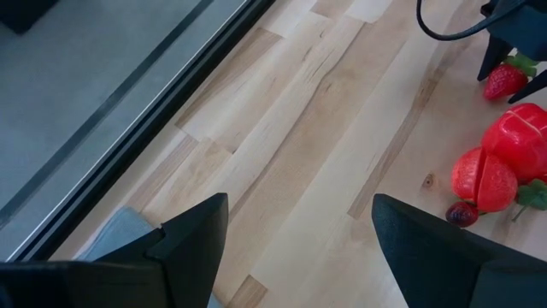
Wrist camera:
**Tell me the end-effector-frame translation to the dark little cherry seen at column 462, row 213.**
Move 143 mm right, 65 mm down and 99 mm forward.

